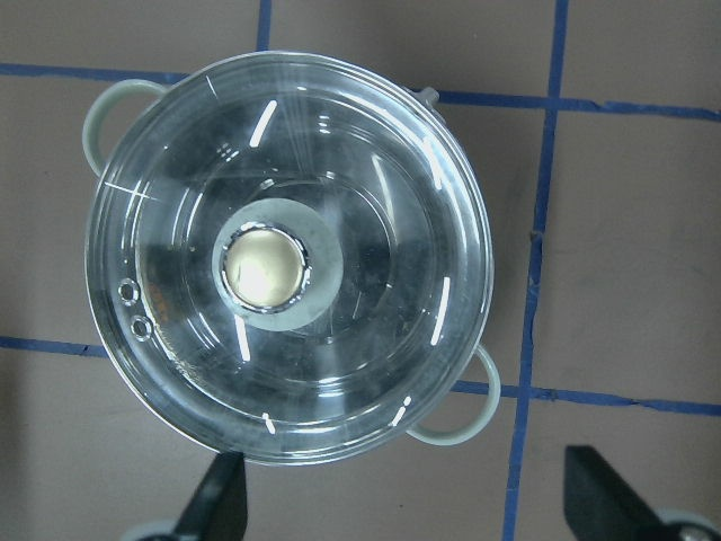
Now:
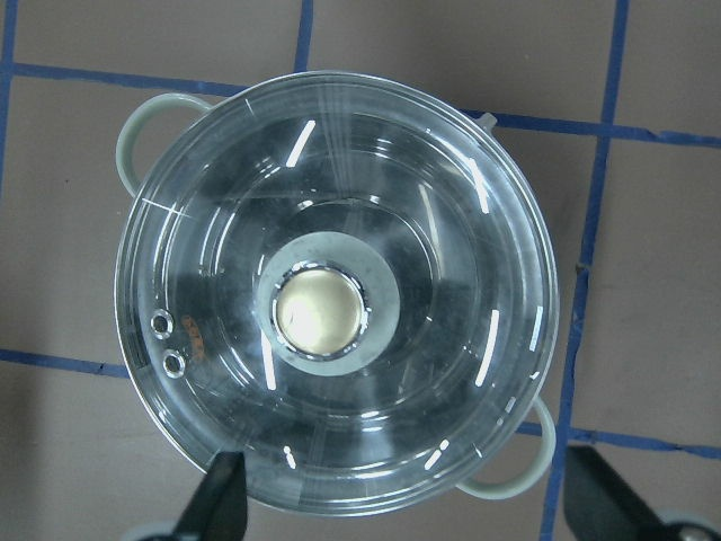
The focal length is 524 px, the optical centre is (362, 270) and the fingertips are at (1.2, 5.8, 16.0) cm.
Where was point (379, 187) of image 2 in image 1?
[337, 164]
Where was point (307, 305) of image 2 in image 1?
[253, 263]
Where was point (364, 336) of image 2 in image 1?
[309, 291]
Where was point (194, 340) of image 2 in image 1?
[158, 305]
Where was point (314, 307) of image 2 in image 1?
[260, 264]
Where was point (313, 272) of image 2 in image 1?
[258, 232]
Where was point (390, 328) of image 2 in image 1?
[335, 284]
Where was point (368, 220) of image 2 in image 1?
[328, 195]
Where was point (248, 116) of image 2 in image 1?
[203, 98]
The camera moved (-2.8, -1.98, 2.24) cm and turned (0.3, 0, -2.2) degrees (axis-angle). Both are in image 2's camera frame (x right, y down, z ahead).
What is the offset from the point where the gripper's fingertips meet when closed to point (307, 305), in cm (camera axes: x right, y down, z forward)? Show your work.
Match in image 1: (253, 263)
Lens distortion: small
Without the rotation = (253, 263) rotated by (-0.3, 0, 2.2) degrees = (253, 262)
Parallax in x = 253 − 307 = -54 px
Pixels from centre = 253 − 362 = -109 px
Depth = (focal length × move right − pixels from centre × move ahead) / parallax = (524 × (-2.8) − (-109) × 2.24) / (-54) = (-1467.2 − (-244.16)) / (-54) = -1223.04 / (-54) = 22.6 cm
Right of the camera = (x − centre x) × depth / focal length = (307 − 362) × 22.6 / 524 = -2.4 cm
Down from the camera = (y − centre y) × depth / focal length = (305 − 270) × 22.6 / 524 = 1.5 cm
Offset = (right, down, depth) − fingertips = (-2.4, 1.5, 22.6) − (1.2, 5.8, 16.0) = (-3.6, -4.3, 6.6) cm
Between the fingers? no
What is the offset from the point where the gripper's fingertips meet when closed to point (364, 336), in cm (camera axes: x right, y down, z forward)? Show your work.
Match in image 1: (309, 291)
Lens distortion: small
Without the rotation = (309, 291) rotated by (-0.3, 0, 2.2) degrees = (308, 292)
Parallax in x = 308 − 364 = -56 px
Pixels from centre = 308 − 362 = -54 px
Depth = (focal length × move right − pixels from centre × move ahead) / parallax = (524 × (-2.8) − (-54) × 2.24) / (-56) = (-1467.2 − (-120.96)) / (-56) = -1346.24 / (-56) = 24.0 cm
Right of the camera = (x − centre x) × depth / focal length = (364 − 362) × 24.0 / 524 = 0.1 cm
Down from the camera = (y − centre y) × depth / focal length = (336 − 270) × 24.0 / 524 = 3.0 cm
Offset = (right, down, depth) − fingertips = (0.1, 3.0, 24.0) − (1.2, 5.8, 16.0) = (-1.1, -2.8, 8.0) cm
Between the fingers? no
